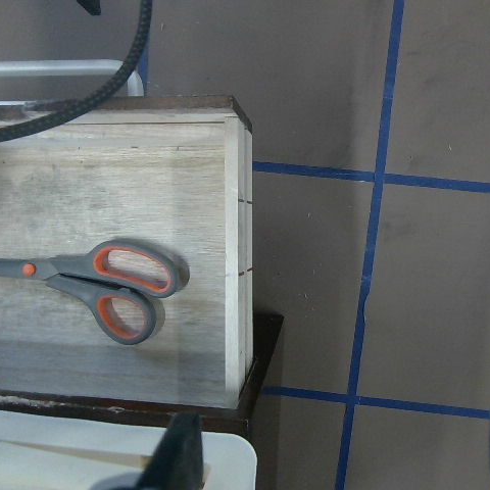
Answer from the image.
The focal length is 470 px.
### Gripper-frame vertical error to the scissors at (113, 278)? Give it in mm.
Up 11 millimetres.

### How far ahead of the fingertips, along the approach axis, is the scissors at (113, 278)?
A. 142 millimetres B. 211 millimetres C. 314 millimetres
B

### Side offset from my fingertips to the scissors at (113, 278)?
A. right 165 millimetres B. left 165 millimetres
B

